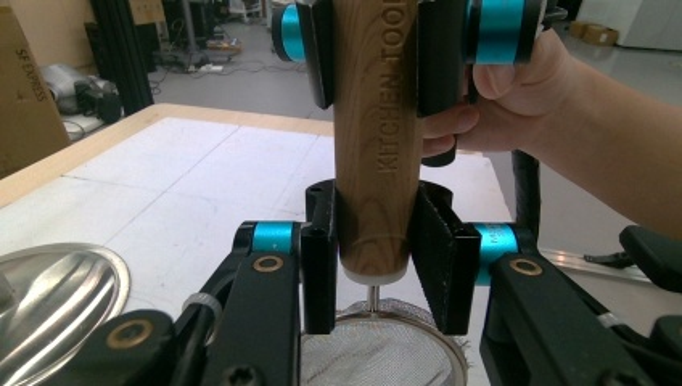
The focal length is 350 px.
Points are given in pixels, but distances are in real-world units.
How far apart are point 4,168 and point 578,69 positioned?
6.613 feet

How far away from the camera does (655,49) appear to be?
3565mm

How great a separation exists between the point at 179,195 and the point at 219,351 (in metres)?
0.36

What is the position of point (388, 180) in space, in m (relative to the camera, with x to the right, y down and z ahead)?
(0.012, -0.003, 0.086)

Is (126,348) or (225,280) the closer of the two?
(126,348)

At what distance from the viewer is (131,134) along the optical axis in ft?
1.76

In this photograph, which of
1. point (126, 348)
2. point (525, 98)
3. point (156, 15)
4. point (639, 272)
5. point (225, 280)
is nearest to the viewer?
point (126, 348)

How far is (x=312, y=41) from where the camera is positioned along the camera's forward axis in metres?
0.08

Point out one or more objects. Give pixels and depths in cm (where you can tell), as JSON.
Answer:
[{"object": "mesh bowl", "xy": [378, 354]}, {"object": "handle", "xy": [375, 161], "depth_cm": 8.5}]

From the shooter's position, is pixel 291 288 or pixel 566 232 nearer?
pixel 291 288

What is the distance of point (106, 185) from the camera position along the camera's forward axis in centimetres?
38.5

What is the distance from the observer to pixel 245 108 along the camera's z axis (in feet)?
7.94

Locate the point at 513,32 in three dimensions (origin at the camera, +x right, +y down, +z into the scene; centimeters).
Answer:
(4.7, -4.4, 9.5)

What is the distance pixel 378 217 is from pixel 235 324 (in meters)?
0.04

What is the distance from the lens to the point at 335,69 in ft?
0.27

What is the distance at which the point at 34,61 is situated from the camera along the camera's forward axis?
144.1 centimetres

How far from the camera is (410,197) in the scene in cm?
9.0

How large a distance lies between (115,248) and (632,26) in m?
4.87
